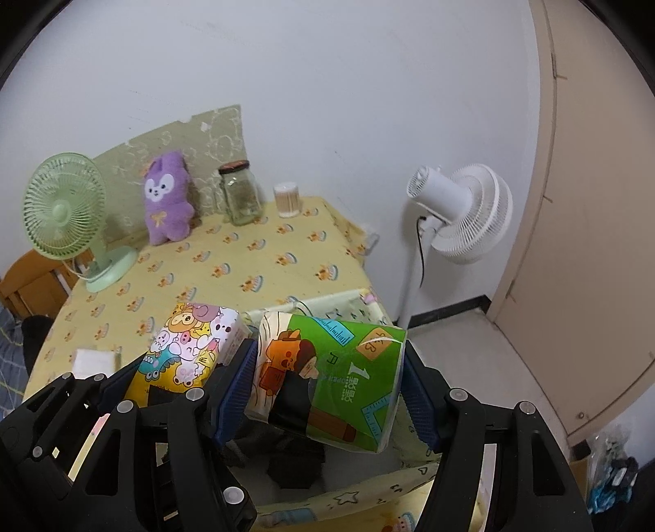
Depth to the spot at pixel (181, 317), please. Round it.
13 centimeters
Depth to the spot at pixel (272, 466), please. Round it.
15 centimeters
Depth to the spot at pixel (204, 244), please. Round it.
50 centimeters
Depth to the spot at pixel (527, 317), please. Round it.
89 centimeters
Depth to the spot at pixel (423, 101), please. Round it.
53 centimeters
